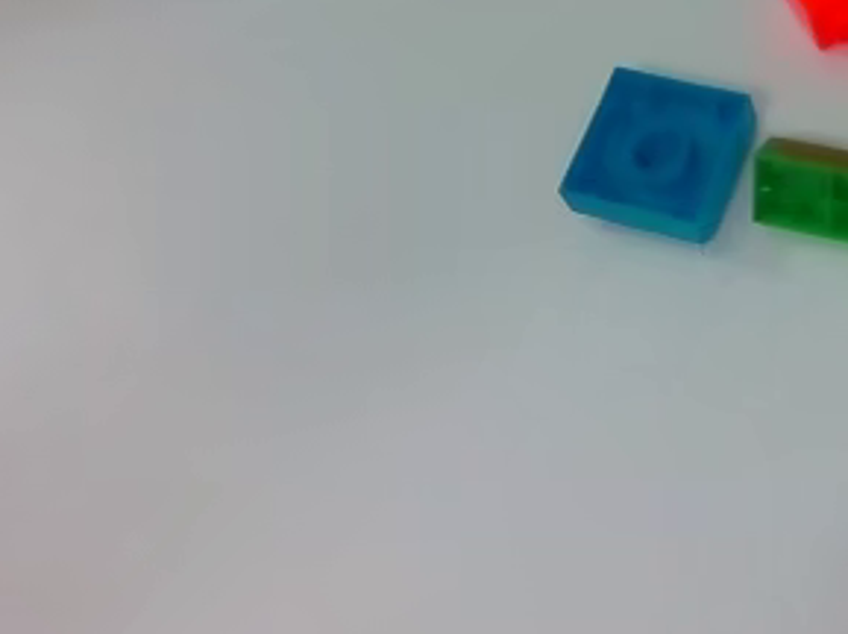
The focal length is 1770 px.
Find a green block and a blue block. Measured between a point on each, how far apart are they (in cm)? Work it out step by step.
Green block: pixel (814, 189), depth ≈ 35.0 cm
Blue block: pixel (664, 145), depth ≈ 36.5 cm
Difference across the image ≈ 3.1 cm
Depth difference = 36.5 - 35.0 = 1.5 cm
Total distance = √(difference across the image² + depth difference²) = √(3.1² + 1.5²) = 3.4 cm
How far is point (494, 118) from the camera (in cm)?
39.2
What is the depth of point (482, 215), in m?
0.379
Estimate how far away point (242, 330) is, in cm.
37.9
